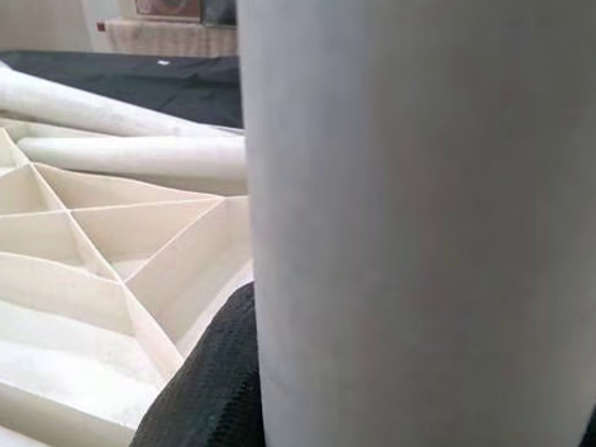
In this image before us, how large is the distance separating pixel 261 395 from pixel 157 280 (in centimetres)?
20.9

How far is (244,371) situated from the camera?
0.062 metres

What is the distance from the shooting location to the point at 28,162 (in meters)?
0.367

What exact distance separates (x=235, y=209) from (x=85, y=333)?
119 mm

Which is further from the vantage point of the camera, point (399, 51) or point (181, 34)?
point (181, 34)

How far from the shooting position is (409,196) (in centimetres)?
4.9

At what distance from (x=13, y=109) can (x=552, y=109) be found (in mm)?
508

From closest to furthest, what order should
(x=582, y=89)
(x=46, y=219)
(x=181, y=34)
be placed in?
(x=582, y=89)
(x=46, y=219)
(x=181, y=34)

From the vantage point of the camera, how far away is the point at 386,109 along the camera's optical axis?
0.047m

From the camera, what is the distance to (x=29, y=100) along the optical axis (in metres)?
0.456

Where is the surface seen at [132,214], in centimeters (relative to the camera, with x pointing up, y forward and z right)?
(0.5, 31.1, -9.6)

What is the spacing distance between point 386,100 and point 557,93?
0.015 metres

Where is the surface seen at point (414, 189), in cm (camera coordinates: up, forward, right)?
(0.3, 4.9, 1.1)

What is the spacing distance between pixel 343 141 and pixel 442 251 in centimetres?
1.5

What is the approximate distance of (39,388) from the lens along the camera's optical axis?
196 millimetres

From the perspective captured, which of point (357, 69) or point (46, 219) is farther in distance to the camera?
point (46, 219)

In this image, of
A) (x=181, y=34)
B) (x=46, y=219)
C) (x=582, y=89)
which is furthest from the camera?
(x=181, y=34)

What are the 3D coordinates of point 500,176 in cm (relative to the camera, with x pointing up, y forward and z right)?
(0.4, 4.7, 1.9)

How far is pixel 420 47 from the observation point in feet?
0.144

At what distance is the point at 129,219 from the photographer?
309 mm

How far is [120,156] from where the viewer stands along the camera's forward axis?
37.3cm

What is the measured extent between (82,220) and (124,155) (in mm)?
80

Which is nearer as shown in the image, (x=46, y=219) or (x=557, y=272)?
(x=557, y=272)
